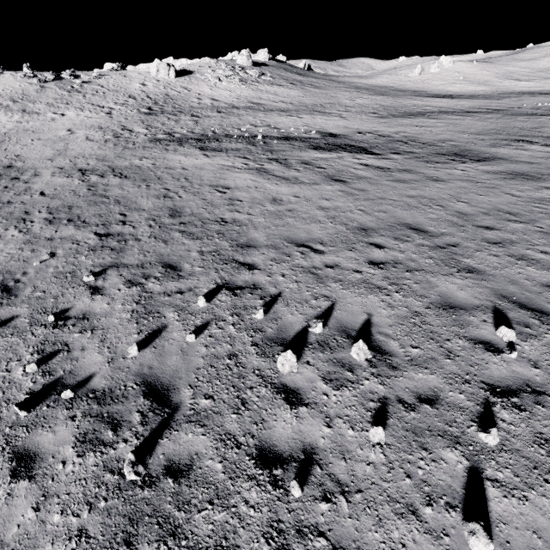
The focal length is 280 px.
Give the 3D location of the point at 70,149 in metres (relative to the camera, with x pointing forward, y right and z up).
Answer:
(20.14, -14.95, 9.16)

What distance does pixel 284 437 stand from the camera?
4246 millimetres

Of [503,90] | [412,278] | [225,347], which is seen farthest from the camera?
[503,90]

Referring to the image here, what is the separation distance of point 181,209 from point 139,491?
9.74 metres

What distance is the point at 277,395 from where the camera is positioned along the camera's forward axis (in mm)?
4801

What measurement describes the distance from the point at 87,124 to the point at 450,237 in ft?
111

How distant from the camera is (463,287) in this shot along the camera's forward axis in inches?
276

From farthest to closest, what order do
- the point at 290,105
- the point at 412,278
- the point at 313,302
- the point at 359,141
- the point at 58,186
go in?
the point at 290,105 > the point at 359,141 > the point at 58,186 > the point at 412,278 > the point at 313,302

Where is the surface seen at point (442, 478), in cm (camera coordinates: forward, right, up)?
(378, 230, -279)

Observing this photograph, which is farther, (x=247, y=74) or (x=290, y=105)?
(x=247, y=74)

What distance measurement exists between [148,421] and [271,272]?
4.52 meters

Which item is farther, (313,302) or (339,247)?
(339,247)

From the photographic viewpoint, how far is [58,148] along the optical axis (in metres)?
20.6

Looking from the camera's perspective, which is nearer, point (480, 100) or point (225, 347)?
point (225, 347)

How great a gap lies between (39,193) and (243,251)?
1155cm

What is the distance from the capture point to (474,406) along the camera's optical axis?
4.55 meters

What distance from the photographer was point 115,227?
1019 centimetres

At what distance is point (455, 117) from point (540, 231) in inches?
1015

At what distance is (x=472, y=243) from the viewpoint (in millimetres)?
8695

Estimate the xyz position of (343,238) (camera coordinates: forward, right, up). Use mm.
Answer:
(9172, 2279, 1218)

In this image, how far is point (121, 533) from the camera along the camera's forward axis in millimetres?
3412

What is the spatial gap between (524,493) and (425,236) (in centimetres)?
711

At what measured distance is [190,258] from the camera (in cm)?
842
